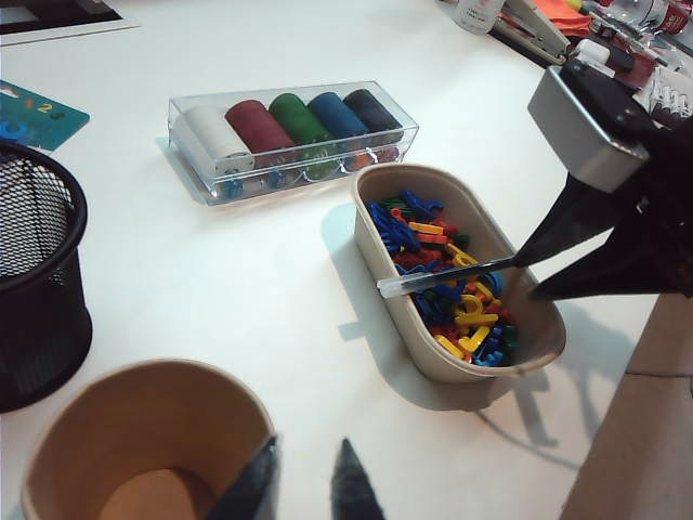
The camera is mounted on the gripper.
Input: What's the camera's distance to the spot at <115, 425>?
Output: 19.2 centimetres
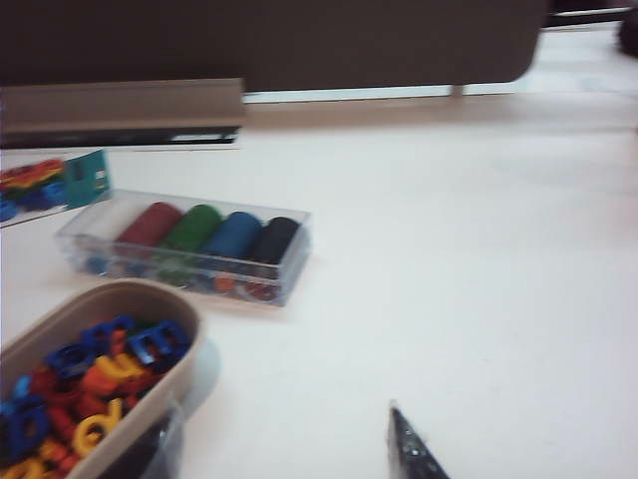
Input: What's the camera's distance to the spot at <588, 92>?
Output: 68.7 centimetres
